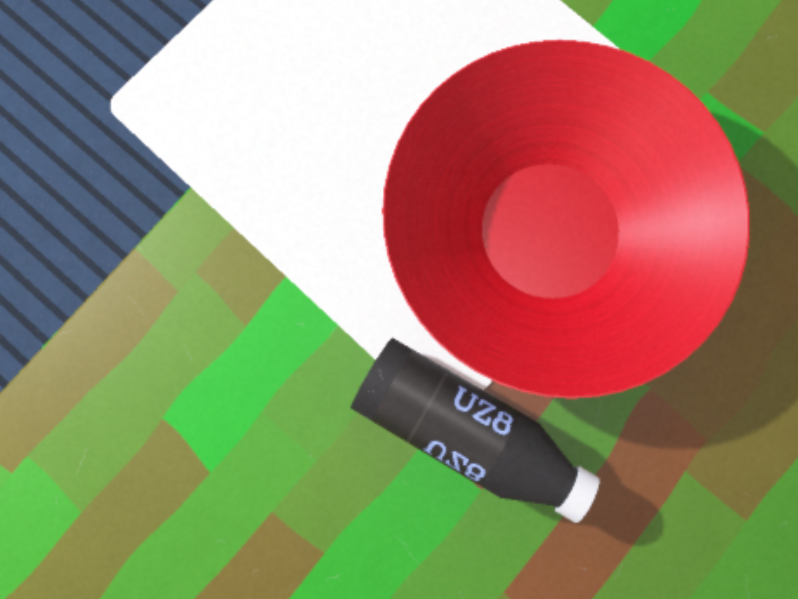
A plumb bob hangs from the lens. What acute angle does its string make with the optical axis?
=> Roughly 7°.
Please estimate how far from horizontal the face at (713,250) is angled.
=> Roughly 43°.
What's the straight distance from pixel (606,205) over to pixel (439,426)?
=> Roughly 186 mm.
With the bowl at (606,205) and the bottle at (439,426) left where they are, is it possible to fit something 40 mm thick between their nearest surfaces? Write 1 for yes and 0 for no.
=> 0
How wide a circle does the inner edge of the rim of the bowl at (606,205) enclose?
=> Roughly 215 mm.
